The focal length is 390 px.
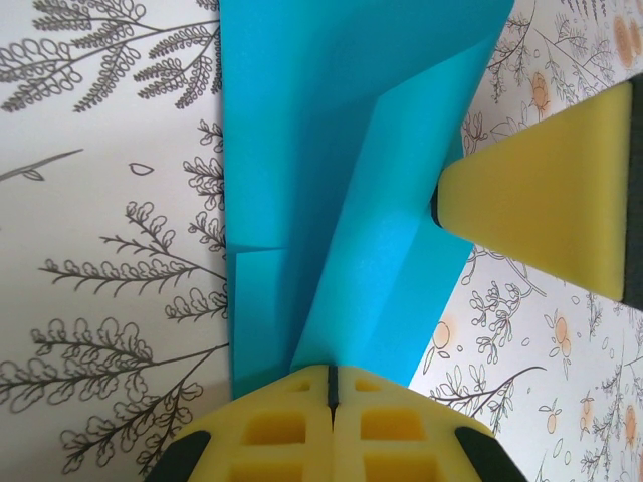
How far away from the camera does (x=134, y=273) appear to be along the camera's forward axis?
0.075 m

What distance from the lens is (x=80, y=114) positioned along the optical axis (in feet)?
0.235

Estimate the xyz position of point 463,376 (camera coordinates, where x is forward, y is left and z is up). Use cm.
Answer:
(13.5, -4.8, -4.7)

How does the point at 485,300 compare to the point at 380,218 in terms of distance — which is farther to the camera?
the point at 485,300

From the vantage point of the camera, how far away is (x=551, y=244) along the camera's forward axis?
0.070 metres

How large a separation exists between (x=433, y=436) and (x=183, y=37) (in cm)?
9.2

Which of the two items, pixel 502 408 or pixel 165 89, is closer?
pixel 165 89

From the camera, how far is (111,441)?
0.229 ft

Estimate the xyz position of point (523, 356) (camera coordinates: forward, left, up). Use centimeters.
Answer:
(16.2, -8.3, -4.8)

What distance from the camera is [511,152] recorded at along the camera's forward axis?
0.077 m

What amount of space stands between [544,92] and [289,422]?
0.676ft

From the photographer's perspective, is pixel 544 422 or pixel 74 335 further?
pixel 544 422

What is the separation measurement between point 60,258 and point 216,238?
0.029 m

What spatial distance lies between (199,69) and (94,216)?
0.130ft

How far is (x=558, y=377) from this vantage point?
18.0cm

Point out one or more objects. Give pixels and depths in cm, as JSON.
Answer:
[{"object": "worktop", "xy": [101, 251], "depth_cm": 7.2}]

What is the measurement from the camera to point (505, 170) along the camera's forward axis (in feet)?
0.255

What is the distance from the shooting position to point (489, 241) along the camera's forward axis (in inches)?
3.22
